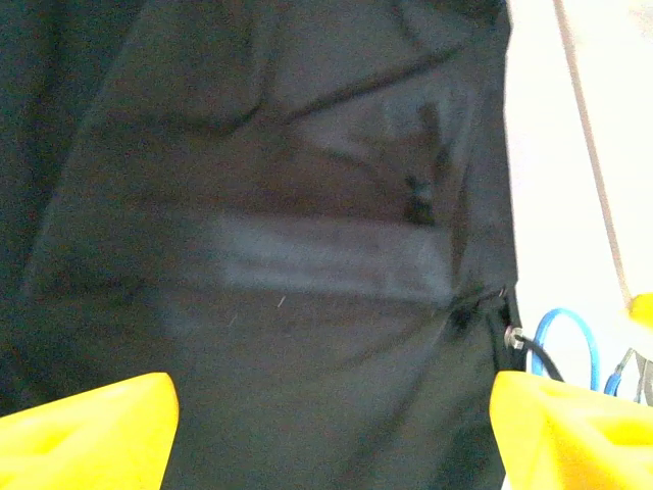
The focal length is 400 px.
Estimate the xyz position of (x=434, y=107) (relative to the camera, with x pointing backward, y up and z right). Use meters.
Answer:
(-0.239, 0.081, 0.064)

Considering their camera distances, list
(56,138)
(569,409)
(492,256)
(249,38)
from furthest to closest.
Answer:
1. (492,256)
2. (249,38)
3. (56,138)
4. (569,409)

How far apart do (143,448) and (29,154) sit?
0.129 meters

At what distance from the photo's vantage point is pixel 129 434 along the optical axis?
0.246ft

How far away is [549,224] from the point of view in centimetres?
45.9

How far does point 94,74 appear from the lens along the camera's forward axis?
0.161 meters

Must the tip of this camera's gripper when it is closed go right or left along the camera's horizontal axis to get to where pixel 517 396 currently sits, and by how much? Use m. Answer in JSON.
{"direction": "right", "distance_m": 0.037}

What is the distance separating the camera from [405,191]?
0.775ft

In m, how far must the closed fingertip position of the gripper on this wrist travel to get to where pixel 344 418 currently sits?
0.137

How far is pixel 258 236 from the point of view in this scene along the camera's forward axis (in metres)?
0.181

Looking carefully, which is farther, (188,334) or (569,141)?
(569,141)

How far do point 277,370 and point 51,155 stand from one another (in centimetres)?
13.6

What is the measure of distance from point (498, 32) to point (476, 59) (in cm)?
3.9

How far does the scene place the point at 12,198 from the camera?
14.7 centimetres

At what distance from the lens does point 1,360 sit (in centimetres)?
15.0

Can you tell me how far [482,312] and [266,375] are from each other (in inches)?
6.40

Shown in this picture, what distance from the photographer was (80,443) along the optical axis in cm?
6.4

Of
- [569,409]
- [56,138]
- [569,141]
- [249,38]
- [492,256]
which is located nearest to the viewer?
[569,409]

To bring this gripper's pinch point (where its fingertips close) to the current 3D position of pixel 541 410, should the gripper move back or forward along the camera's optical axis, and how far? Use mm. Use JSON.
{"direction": "back", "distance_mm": 20}

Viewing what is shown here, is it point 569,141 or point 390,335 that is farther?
point 569,141

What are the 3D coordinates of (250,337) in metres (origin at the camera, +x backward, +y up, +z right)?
(-0.199, -0.046, -0.038)

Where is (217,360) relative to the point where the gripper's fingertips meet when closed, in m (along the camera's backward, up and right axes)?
(-0.096, -0.020, -0.053)

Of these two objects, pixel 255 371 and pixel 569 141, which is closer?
pixel 255 371

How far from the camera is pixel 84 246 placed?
0.157 meters

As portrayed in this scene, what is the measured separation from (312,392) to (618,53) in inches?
25.42

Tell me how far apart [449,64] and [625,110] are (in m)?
0.482

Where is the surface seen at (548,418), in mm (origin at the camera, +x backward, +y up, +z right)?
(-71, -31, 39)
